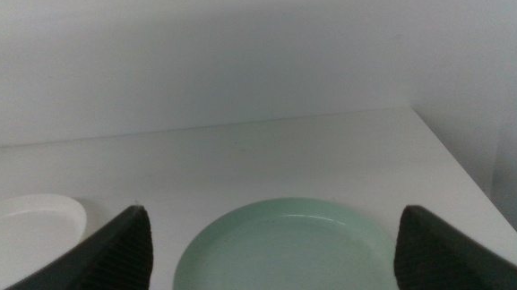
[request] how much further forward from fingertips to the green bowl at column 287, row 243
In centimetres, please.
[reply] 22.1 cm
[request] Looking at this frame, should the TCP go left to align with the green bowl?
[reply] No
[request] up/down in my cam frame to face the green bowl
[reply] Down
